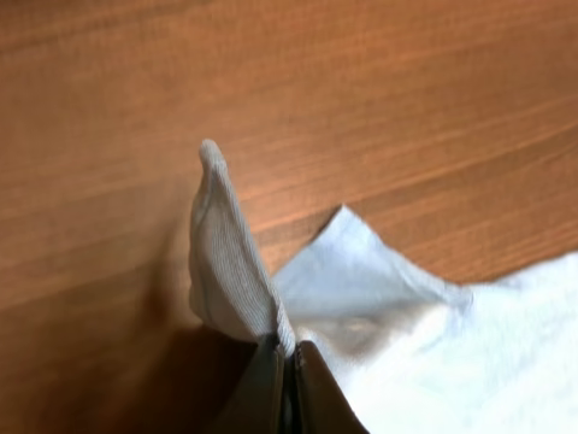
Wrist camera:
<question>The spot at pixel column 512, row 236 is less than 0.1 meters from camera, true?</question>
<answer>No.</answer>
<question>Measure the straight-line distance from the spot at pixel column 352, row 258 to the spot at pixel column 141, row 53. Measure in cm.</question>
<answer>16.9</answer>
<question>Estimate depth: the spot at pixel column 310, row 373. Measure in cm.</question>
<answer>7.2</answer>
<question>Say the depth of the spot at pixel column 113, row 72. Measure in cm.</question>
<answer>21.7</answer>
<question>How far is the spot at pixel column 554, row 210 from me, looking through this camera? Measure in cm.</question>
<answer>27.4</answer>
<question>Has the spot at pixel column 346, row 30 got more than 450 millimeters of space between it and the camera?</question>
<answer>No.</answer>
